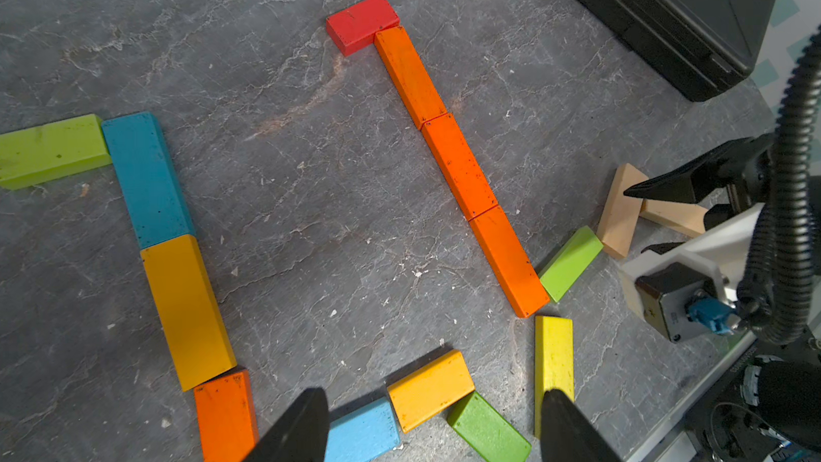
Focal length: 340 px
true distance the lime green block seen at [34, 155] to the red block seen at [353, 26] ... 23.7 centimetres.
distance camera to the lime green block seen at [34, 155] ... 21.9 centimetres.
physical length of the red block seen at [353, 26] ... 6.3 centimetres.
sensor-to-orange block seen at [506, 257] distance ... 29.0 centimetres.
